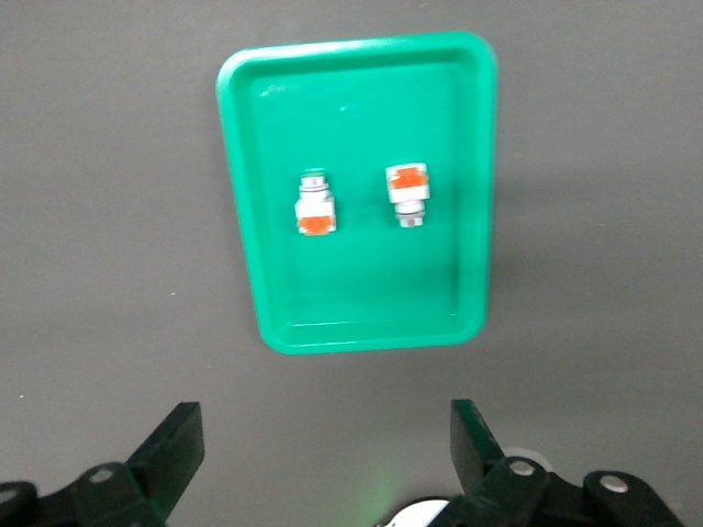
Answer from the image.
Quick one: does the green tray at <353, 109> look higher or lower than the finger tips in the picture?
higher
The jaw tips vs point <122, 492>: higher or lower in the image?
higher
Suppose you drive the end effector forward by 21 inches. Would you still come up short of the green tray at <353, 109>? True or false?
false
